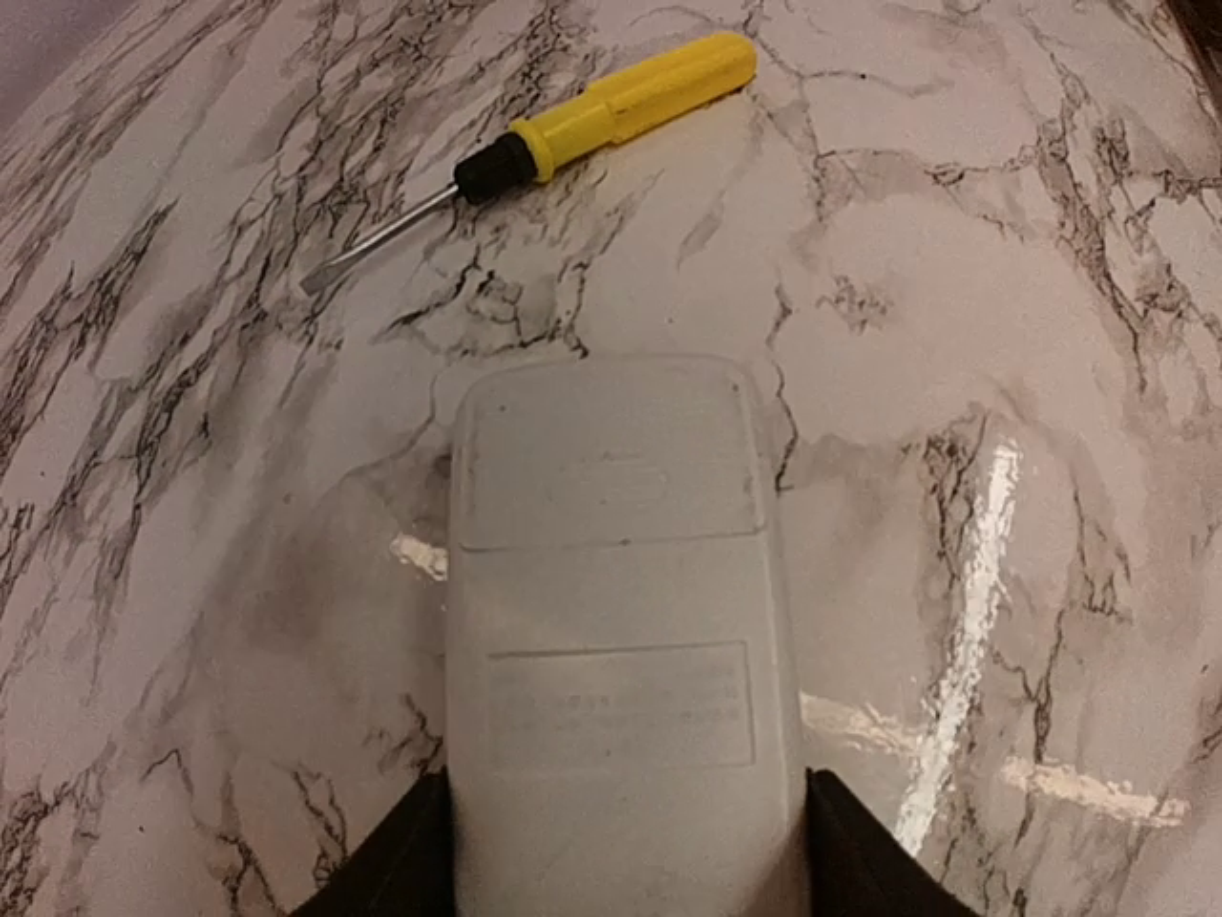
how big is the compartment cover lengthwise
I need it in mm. 49 millimeters.
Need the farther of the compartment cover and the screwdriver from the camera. The screwdriver.
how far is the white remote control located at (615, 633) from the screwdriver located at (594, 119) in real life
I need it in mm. 133 millimeters.
